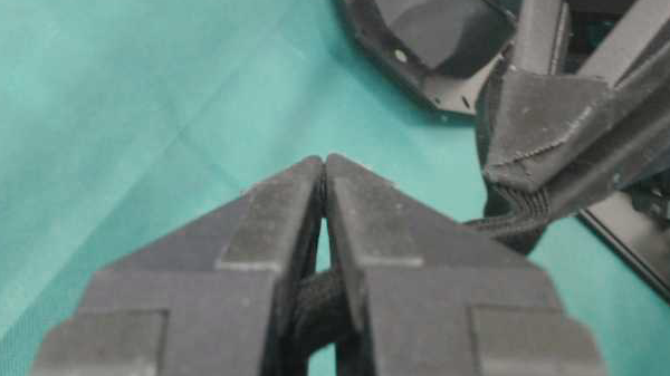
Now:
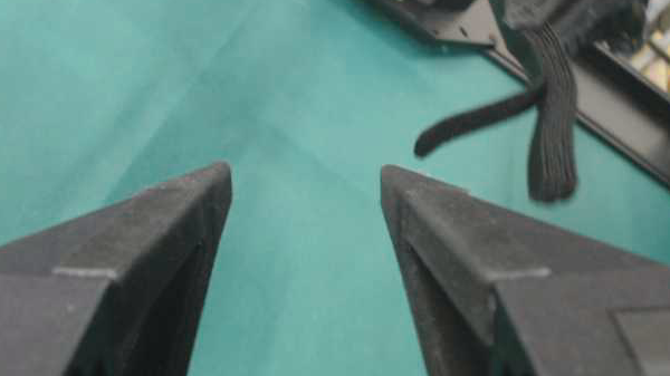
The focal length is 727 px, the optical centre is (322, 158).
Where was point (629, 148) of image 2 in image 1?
[619, 240]
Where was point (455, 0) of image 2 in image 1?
[460, 68]
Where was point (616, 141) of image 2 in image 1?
[608, 231]
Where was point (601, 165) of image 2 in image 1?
[591, 257]
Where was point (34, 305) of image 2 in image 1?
on the gripper
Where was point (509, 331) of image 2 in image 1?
on the gripper
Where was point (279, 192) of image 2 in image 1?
hidden
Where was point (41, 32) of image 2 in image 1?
[7, 69]
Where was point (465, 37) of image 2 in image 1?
[466, 108]
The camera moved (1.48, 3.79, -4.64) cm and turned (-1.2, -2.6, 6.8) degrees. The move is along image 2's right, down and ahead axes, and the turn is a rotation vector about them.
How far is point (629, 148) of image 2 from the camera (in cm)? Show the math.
Same point in image 1: (619, 240)
Lens distortion: small
Corrected for the turn = (619, 240) rotated by (1.2, 2.6, -6.8) degrees = (665, 188)
Disparity in y = 188 - 148 = 40 px
Pixels from centre = 188 - 158 = 30 px
Depth = (focal length × move down - pixels from centre × move ahead) / disparity = (727 × 3.79 - 30 × (-4.64)) / 40 = (2755.33 - (-139.2)) / 40 = 2894.53 / 40 = 72.4 cm
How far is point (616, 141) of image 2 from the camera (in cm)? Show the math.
Same point in image 1: (608, 231)
Lens distortion: small
Corrected for the turn = (608, 231) rotated by (1.2, 2.6, -6.8) degrees = (652, 180)
Disparity in y = 180 - 141 = 39 px
Pixels from centre = 180 - 158 = 22 px
Depth = (focal length × move down - pixels from centre × move ahead) / disparity = (727 × 3.79 - 22 × (-4.64)) / 39 = (2755.33 - (-102.08)) / 39 = 2857.41 / 39 = 73.3 cm
